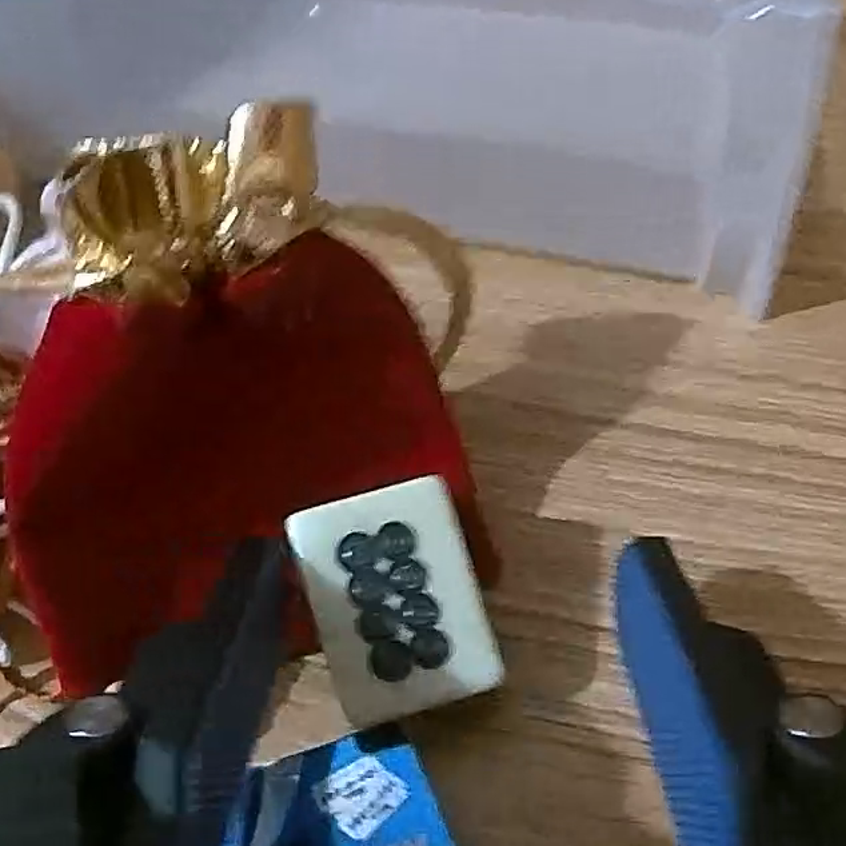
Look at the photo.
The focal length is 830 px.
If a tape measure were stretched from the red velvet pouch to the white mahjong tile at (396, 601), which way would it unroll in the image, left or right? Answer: right
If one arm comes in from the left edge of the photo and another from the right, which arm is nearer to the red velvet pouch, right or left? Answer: left
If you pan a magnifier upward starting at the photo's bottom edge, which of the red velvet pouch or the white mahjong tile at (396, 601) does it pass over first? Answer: the white mahjong tile
